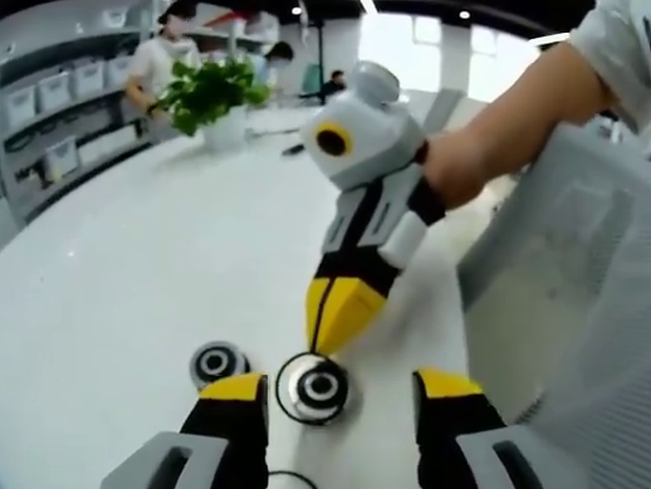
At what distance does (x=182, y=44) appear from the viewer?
103.9 centimetres

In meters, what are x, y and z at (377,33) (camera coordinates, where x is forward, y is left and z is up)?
(3.462, -0.847, 3.621)

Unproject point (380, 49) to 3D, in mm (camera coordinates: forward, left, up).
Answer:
(3599, -890, 3319)

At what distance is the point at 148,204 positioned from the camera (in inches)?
17.32

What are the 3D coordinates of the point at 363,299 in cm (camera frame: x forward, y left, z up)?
(14.3, -2.1, -3.0)

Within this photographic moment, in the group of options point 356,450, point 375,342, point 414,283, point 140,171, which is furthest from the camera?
point 140,171

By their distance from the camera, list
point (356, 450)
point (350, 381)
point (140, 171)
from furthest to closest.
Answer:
point (140, 171), point (350, 381), point (356, 450)

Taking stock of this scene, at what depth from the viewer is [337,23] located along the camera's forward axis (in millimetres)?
3470

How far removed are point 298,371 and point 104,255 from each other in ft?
1.14

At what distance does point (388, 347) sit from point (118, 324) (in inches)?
10.04

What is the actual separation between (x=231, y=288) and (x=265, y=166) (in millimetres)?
377

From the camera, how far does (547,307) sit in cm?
15.7

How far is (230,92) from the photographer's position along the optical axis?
0.63 meters

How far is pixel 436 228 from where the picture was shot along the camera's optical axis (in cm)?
32.4

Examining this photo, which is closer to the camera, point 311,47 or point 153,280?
point 153,280

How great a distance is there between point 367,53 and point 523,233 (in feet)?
15.64

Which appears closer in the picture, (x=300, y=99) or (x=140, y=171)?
(x=140, y=171)

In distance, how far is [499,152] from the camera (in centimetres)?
18.9

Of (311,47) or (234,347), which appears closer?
(234,347)

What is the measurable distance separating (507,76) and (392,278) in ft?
17.46

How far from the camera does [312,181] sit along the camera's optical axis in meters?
0.46

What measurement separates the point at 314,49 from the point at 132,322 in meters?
4.76

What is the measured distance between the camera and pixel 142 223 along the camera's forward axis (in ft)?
1.23
